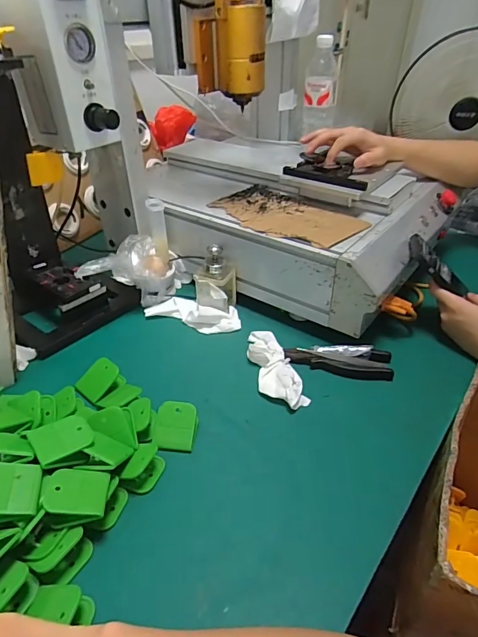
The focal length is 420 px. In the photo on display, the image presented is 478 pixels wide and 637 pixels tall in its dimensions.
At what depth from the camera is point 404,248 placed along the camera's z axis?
62.5cm

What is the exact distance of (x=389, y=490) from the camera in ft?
1.439

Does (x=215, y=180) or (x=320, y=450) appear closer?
(x=320, y=450)

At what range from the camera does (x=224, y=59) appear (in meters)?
0.583

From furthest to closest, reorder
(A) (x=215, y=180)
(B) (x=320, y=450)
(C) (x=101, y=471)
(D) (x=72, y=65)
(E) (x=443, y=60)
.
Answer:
(E) (x=443, y=60) > (A) (x=215, y=180) > (D) (x=72, y=65) > (B) (x=320, y=450) > (C) (x=101, y=471)

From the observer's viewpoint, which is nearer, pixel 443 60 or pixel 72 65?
pixel 72 65

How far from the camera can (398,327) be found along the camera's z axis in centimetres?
65.0

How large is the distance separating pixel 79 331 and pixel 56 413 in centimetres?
17.9

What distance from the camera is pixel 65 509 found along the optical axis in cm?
38.3

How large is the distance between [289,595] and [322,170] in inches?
23.56

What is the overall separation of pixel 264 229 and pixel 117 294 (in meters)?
0.275

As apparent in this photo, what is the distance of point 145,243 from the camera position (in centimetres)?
67.0

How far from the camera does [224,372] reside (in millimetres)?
598

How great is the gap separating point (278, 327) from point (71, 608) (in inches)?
18.06

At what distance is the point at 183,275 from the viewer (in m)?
0.782

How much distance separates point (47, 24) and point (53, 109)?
10.0 cm

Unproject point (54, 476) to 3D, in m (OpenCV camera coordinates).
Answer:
(-0.179, 0.153, 0.408)

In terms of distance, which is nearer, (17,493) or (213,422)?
(17,493)

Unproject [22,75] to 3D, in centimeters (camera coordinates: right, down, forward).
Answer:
(-29.5, -33.3, 57.4)

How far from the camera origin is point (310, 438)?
0.500 metres

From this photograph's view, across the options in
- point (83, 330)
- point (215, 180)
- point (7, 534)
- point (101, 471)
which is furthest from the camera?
point (215, 180)

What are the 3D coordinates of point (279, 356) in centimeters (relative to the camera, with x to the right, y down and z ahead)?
(5.7, 5.3, 59.6)

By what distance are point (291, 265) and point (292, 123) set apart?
53.6 cm
